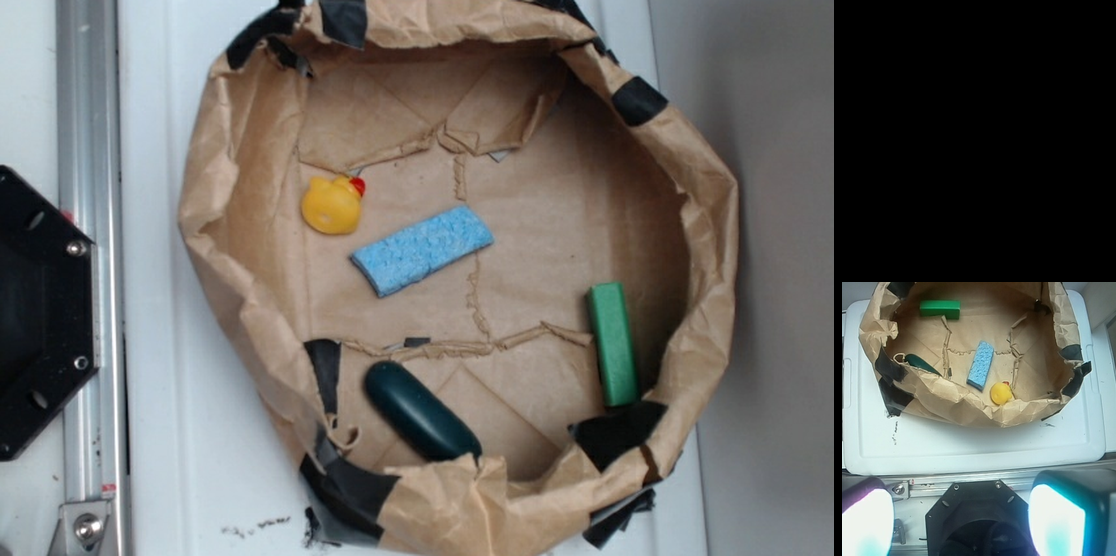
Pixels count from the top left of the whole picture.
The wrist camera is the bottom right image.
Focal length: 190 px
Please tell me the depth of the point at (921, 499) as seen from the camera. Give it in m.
0.285m or so.
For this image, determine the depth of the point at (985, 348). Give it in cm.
I'd estimate 29.5cm.
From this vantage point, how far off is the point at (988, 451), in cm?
It's roughly 30.0cm from the lens.
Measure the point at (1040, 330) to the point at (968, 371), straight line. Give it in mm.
The distance is about 131mm.
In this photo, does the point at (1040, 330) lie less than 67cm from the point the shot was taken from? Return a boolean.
True
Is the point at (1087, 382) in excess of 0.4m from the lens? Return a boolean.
False
